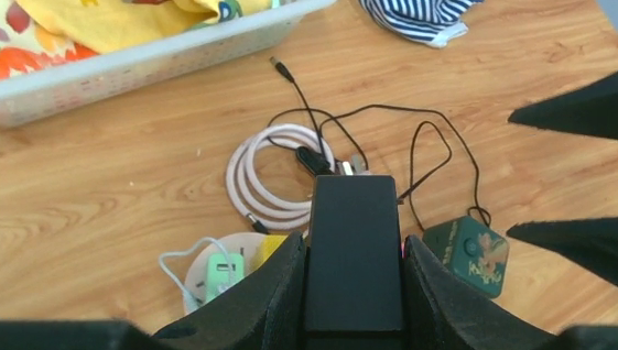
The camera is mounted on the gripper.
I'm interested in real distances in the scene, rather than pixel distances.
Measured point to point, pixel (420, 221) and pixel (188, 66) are eleven inches apart.
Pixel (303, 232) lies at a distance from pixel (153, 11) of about ten inches.
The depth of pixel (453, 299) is four inches.
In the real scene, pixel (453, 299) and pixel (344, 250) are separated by two inches, point to point.
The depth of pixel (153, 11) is eighteen inches.
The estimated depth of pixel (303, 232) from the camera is seventeen inches.
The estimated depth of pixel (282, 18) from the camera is sixteen inches.
